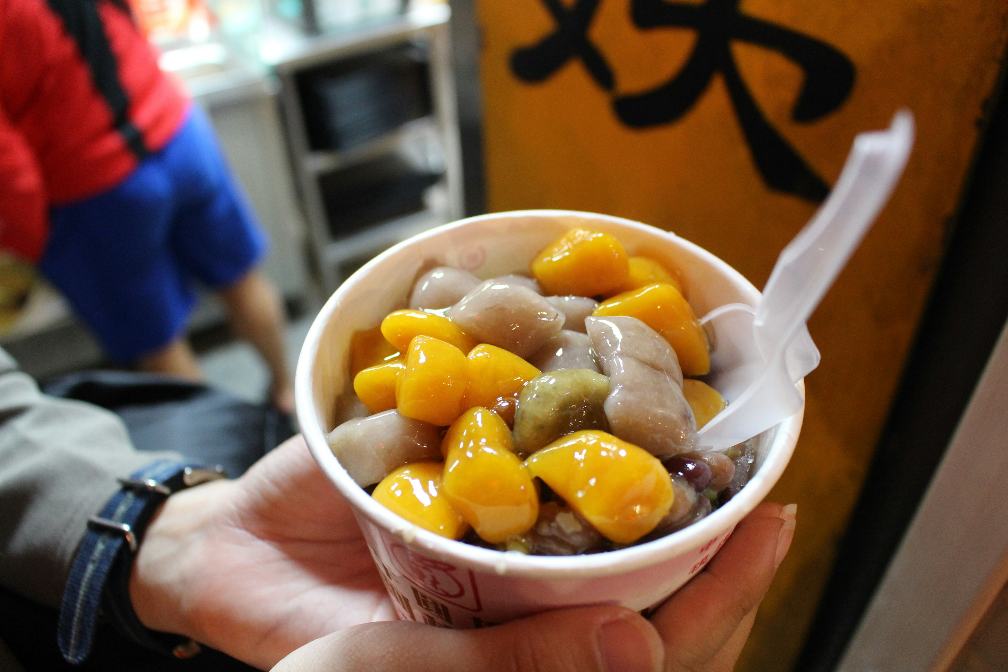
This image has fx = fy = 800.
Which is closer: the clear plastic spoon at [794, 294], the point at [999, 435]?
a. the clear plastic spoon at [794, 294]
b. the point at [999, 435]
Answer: a
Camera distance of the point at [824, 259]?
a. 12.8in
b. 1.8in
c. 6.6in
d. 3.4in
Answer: c
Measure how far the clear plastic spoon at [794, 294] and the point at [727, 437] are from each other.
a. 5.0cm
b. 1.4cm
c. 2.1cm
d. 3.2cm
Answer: a
